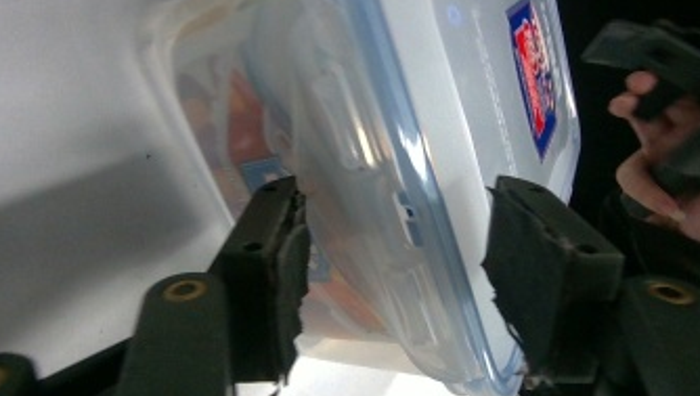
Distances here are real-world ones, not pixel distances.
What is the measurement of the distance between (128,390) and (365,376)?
13.3cm

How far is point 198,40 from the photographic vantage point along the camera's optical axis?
0.11 m

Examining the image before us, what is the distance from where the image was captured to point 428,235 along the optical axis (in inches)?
3.48

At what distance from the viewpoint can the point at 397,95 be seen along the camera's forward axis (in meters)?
0.09

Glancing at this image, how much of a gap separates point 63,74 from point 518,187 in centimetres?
10.6

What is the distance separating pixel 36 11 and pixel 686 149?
24.7 cm

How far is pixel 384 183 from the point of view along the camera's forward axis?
94 millimetres

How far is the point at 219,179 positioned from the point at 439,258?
0.07 meters

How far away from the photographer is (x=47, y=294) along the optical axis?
0.10 m

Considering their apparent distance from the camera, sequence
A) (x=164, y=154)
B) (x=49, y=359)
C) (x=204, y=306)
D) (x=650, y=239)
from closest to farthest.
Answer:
(x=204, y=306)
(x=49, y=359)
(x=164, y=154)
(x=650, y=239)

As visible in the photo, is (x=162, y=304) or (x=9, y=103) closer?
(x=162, y=304)

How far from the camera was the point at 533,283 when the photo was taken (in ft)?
0.26

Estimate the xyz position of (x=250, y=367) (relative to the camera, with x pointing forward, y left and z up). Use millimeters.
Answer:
(76, 17, -28)

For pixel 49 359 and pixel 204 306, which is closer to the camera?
pixel 204 306

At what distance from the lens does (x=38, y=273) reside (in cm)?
9.6

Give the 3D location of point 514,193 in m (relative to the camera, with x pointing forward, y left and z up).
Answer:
(0.091, -0.033, 0.001)

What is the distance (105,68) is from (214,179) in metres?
0.04

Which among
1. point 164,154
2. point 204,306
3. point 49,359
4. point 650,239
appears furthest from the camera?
point 650,239

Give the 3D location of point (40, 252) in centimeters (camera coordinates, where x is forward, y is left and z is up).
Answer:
(9.6, 6.5, -1.2)

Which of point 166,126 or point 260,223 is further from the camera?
point 166,126

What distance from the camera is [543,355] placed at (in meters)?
0.08

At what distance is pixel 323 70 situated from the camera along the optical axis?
9.2 cm

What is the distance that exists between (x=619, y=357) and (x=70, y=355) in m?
0.10
